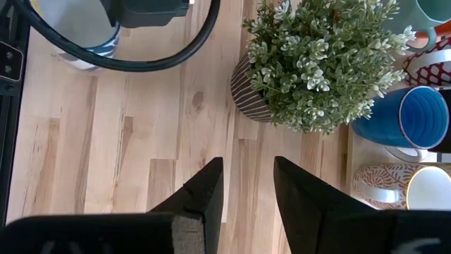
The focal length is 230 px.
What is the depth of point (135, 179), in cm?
35.6
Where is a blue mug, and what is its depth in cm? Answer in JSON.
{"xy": [407, 123], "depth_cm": 36.1}
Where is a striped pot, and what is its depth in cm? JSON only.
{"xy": [249, 101], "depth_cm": 33.1}
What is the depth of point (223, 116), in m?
0.394
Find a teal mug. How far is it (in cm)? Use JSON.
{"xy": [423, 14], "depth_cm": 32.3}
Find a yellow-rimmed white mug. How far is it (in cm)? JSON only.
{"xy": [395, 185], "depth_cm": 31.1}
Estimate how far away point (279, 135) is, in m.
0.418
